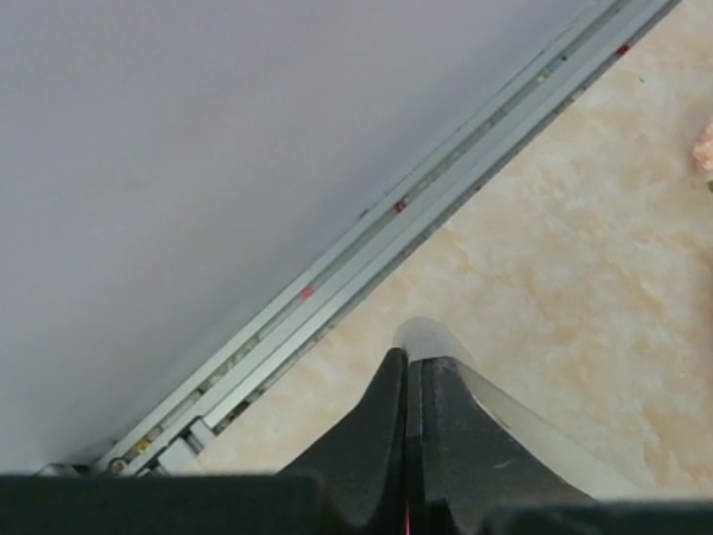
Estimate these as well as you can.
hey which is further back, pixel [4, 327] or pixel [649, 403]
Pixel [649, 403].
hey which is further back, pixel [511, 136] or pixel [236, 28]
Pixel [511, 136].
hey which is further back, pixel [167, 125] or pixel [274, 139]
Pixel [274, 139].
What is the distance between the camera and pixel [692, 466]?
Around 16.6 inches.
Give me the direct distance from pixel [236, 28] to pixel [274, 139].
Around 3.5 inches.
